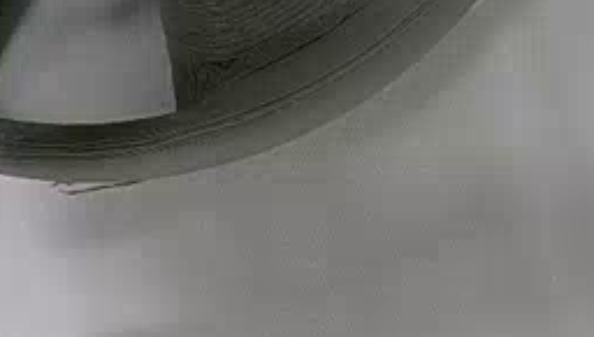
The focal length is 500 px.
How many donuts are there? There are no donuts in view.
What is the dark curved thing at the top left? It looks like part of a wheel or reel with a rounded rim.
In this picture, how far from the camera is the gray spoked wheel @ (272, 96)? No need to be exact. 14 centimeters.
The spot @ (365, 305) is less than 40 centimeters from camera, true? Yes.
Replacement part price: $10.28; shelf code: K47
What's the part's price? The replacement part costs $10.28.
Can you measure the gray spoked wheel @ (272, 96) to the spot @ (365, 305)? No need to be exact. 8 centimeters.
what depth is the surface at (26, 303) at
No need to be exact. 18 centimeters.
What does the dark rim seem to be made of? It could be plastic or metal, but the blurry picture makes it hard to be sure.
